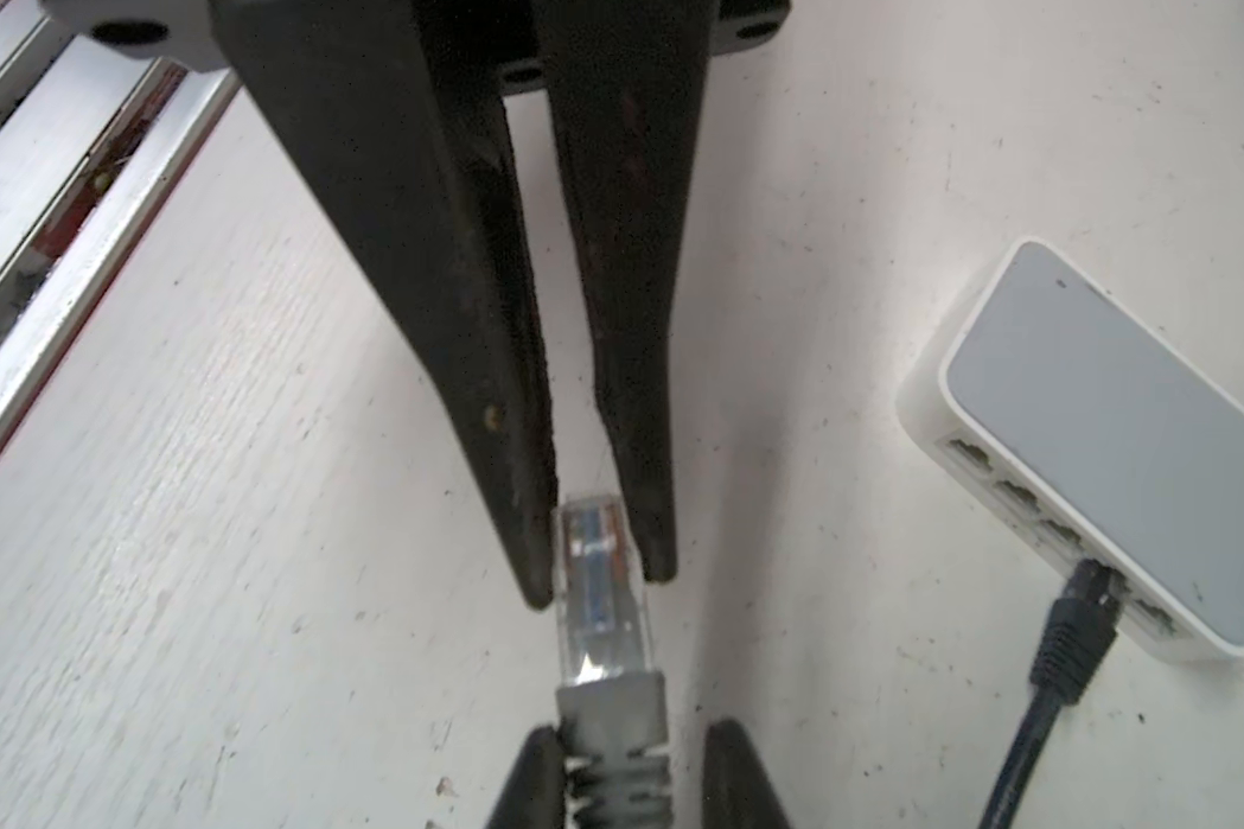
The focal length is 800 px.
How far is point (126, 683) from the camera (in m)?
0.162
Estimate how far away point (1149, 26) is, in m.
0.338
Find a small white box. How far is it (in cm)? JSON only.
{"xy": [1089, 438], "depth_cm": 21.6}
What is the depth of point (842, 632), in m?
0.202
